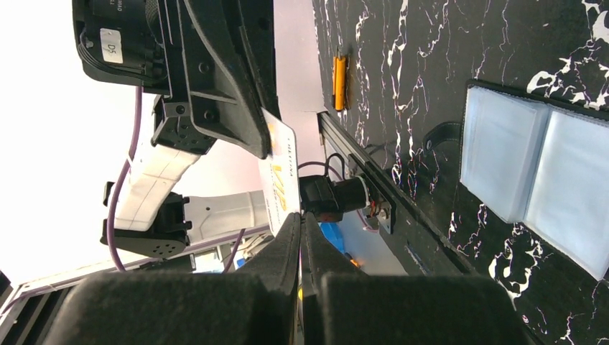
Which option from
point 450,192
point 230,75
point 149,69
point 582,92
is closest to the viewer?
point 230,75

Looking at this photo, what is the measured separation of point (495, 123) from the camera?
0.243 metres

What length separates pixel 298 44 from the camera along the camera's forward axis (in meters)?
0.730

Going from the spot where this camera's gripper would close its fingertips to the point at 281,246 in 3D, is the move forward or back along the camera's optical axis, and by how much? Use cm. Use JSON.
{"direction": "back", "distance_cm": 5.3}

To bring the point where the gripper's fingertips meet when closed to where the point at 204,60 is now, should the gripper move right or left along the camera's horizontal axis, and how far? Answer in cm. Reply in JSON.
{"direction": "left", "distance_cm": 5.8}

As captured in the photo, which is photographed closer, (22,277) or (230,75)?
(230,75)

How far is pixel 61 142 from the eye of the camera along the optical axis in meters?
0.696

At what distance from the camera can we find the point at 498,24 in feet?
0.752

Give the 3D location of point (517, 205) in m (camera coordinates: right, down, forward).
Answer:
(0.165, 0.023, 0.240)

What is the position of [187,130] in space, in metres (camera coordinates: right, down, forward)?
(-0.117, -0.045, 0.307)

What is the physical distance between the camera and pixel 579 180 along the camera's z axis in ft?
0.632

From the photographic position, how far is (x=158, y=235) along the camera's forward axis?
450 mm

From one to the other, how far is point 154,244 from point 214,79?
13.59 inches

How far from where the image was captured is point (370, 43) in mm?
444

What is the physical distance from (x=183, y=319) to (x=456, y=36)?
1.044 feet

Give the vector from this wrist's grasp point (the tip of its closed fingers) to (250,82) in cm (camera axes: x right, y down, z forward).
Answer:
(-2.6, -6.7, 1.2)

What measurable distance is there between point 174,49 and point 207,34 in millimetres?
46

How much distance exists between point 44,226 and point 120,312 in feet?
3.268

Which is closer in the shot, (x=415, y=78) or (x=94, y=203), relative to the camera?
(x=415, y=78)

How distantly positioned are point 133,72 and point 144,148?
0.109 meters

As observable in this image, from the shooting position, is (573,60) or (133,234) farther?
(133,234)

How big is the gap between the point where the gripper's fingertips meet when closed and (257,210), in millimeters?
388

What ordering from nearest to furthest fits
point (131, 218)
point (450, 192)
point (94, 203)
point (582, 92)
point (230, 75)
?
point (230, 75) → point (582, 92) → point (450, 192) → point (131, 218) → point (94, 203)

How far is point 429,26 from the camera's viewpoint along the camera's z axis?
1.009ft

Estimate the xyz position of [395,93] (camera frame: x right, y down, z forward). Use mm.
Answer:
(119, -109, 411)

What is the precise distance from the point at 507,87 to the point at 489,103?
1.6cm

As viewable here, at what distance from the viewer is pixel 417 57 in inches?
13.49
